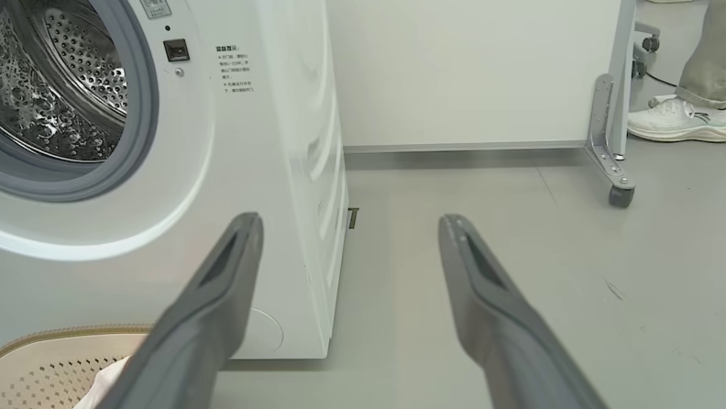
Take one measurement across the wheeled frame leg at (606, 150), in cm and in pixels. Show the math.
Real size ≈ 25.4 cm
Edge pixels: (595, 88), (617, 207)
Size in the image = sqrt((617 - 595)^2 + (207 - 88)^2) = 121 px
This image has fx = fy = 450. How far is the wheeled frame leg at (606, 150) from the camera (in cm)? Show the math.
Distance from the camera = focal length * real size / size in the image = 450 * 25.4 / 121 = 94.5 cm
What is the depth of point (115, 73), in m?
0.79
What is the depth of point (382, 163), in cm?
117.4
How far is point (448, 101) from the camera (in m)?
1.00
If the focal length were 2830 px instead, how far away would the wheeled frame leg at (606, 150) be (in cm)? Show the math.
Distance from the camera = focal length * real size / size in the image = 2830 * 25.4 / 121 = 594.1 cm
